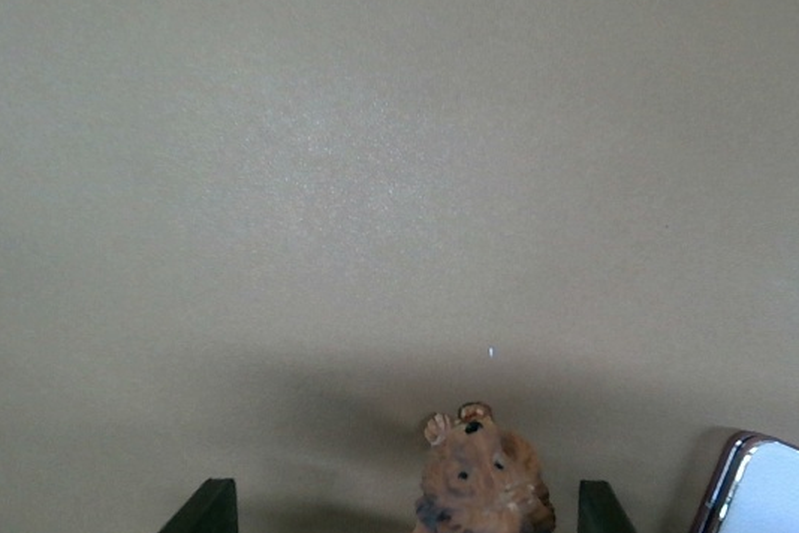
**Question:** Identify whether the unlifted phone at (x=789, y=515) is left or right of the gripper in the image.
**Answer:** Right for the unlifted phone at (x=789, y=515).

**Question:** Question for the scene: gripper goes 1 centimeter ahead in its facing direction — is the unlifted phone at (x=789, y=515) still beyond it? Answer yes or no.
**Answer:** yes

